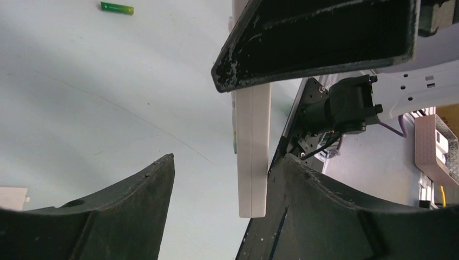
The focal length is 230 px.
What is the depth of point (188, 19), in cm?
39.6
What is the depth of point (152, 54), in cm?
35.1
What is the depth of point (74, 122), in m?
0.284
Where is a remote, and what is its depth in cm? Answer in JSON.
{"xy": [252, 151], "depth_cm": 13.7}
